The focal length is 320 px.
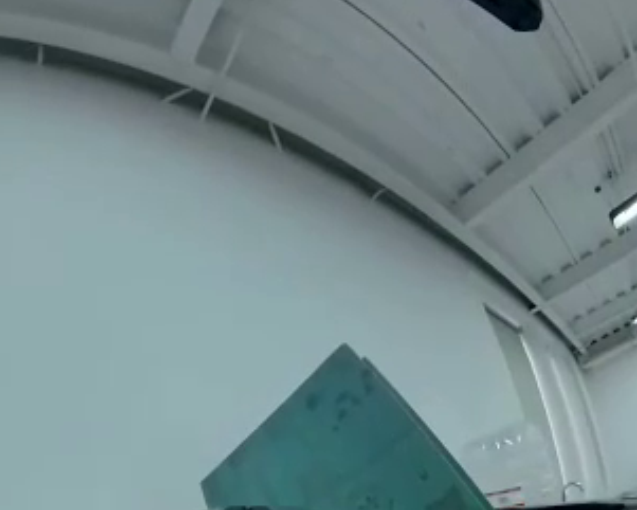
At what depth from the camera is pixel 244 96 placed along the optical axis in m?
1.28

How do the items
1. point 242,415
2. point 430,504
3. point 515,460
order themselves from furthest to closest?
point 515,460 → point 242,415 → point 430,504

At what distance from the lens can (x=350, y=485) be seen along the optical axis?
0.13 m

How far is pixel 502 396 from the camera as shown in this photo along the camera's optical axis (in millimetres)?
1505

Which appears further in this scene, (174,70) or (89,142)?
(174,70)

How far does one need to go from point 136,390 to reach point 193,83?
3.863 ft

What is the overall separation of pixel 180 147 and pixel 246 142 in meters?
0.36

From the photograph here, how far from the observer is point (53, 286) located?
1.596 ft

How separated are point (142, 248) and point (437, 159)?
5.658ft

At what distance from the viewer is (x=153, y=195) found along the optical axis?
821 mm

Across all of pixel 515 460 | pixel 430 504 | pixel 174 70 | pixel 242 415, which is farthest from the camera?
pixel 174 70

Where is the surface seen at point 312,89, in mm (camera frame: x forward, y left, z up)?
(1499, 5, 763)

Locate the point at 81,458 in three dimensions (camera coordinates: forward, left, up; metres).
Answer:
(0.333, 0.362, -0.301)

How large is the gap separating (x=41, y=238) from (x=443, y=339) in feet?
4.83

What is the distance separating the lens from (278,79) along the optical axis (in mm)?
1427

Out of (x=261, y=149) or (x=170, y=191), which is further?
(x=261, y=149)

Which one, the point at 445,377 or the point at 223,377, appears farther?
the point at 445,377

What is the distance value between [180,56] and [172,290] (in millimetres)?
961

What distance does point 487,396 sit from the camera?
1.38m

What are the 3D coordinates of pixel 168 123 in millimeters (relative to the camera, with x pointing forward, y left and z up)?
(1110, 519, 511)

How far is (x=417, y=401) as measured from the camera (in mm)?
995

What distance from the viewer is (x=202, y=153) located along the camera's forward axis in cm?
110.2

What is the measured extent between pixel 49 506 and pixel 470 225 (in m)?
2.36
